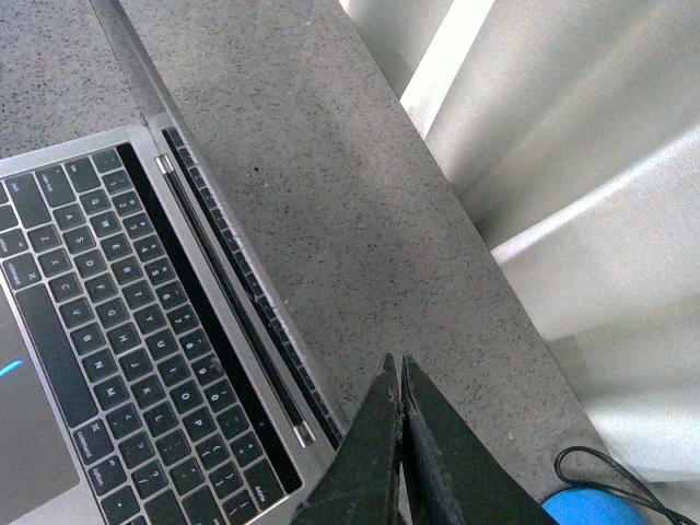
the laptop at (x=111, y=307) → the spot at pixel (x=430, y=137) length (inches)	12.0
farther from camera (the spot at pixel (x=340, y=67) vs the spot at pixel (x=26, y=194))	spot at pixel (x=340, y=67)
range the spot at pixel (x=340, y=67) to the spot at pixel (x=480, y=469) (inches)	16.9
